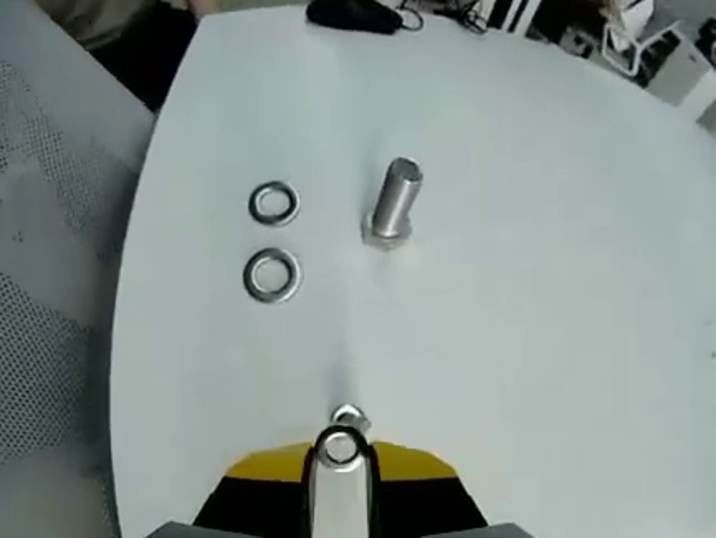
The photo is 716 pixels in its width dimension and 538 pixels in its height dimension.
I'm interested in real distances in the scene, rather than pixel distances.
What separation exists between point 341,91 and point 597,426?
35.7cm

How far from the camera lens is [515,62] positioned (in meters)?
0.37

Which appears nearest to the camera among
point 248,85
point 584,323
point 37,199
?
point 37,199

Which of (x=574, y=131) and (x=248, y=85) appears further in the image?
(x=574, y=131)

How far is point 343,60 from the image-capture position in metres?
0.32

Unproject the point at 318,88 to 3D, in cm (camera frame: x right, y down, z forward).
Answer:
(-3.3, -16.7, 29.2)

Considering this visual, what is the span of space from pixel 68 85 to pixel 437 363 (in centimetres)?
33.6

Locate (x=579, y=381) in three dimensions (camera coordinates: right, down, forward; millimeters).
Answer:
(170, 81, 217)

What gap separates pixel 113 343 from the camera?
185 millimetres

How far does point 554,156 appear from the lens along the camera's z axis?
0.994 ft

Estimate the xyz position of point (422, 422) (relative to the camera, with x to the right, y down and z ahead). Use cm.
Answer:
(4.0, 9.2, 19.4)

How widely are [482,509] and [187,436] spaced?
7.52 inches

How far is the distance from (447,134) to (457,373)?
7.87 inches

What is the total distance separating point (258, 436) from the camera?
0.586ft

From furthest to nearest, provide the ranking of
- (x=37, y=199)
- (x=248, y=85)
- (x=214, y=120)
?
(x=248, y=85) → (x=214, y=120) → (x=37, y=199)

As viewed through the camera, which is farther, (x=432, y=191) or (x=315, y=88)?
(x=315, y=88)

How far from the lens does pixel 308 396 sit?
192 mm

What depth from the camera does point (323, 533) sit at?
160 mm

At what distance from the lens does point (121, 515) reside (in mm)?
141

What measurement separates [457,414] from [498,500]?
0.07 metres

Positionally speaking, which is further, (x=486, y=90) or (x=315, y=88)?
(x=486, y=90)

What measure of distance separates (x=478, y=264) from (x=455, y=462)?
13.5cm

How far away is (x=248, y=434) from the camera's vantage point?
0.584 ft
